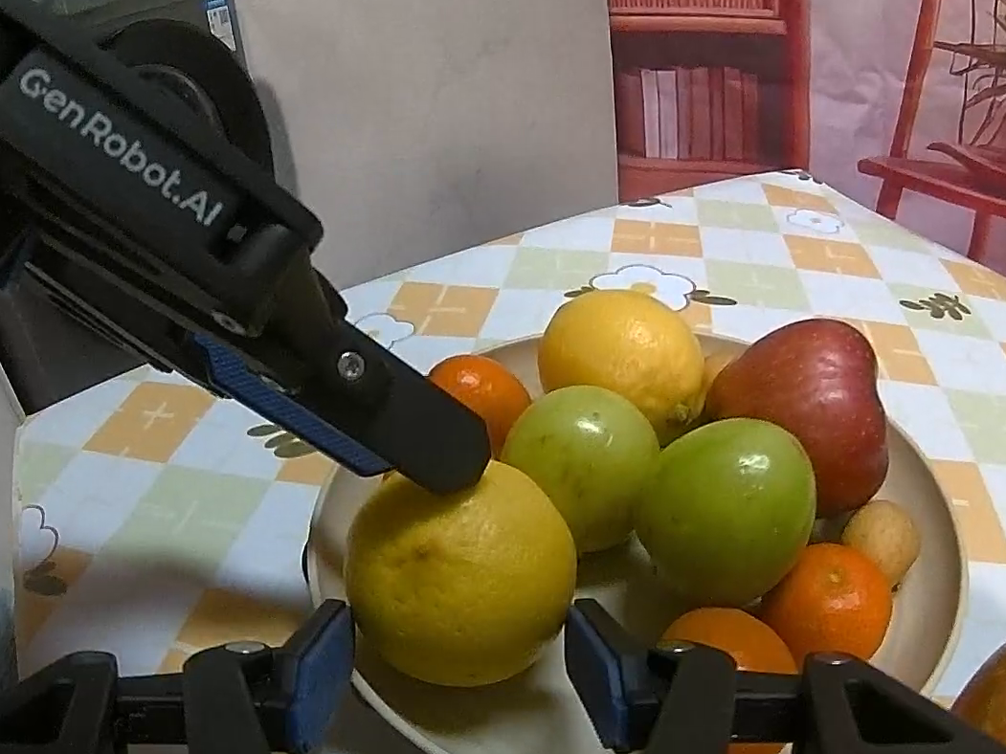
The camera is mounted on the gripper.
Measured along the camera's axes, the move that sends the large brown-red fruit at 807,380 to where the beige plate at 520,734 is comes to 8.2 centimeters left, 8.9 centimeters down and 1.7 centimeters back.
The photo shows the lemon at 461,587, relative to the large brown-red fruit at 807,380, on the left.
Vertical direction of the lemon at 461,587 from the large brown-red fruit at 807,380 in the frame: down
